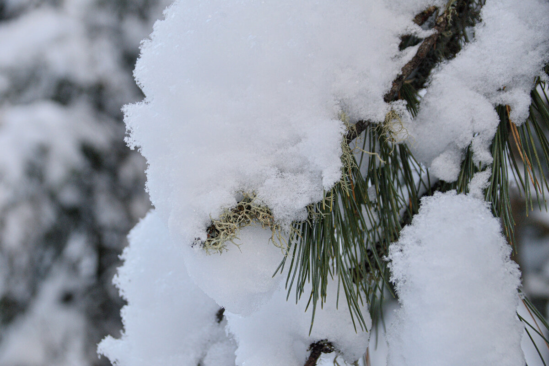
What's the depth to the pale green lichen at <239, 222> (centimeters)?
Approximately 25.6 centimeters.
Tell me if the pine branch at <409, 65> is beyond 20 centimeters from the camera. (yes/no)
Yes.
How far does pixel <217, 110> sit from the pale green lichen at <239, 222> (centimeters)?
Approximately 7.3 centimeters.
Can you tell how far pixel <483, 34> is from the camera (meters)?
Approximately 0.299 meters.
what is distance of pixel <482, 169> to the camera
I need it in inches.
Approximately 12.0 inches.
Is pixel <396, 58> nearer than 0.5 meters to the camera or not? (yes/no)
Yes.
